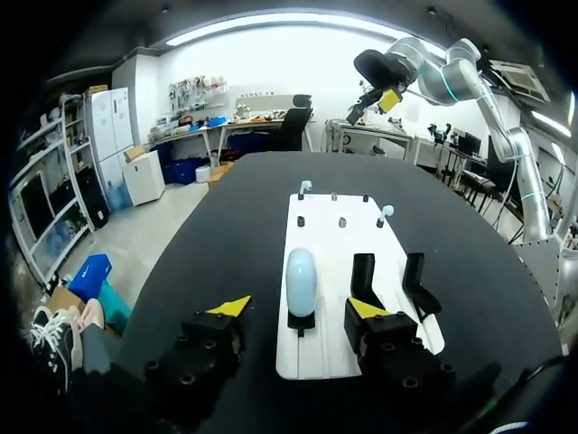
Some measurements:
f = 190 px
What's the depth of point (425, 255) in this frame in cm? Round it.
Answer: around 24 cm
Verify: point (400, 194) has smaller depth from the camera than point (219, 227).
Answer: no
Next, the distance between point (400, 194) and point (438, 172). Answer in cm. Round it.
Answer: around 361 cm
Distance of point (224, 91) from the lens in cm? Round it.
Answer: around 226 cm
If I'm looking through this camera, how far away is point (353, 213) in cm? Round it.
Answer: around 30 cm
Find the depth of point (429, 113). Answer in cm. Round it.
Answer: around 237 cm
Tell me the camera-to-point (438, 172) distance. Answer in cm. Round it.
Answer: around 290 cm
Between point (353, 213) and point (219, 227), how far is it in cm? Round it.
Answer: around 22 cm
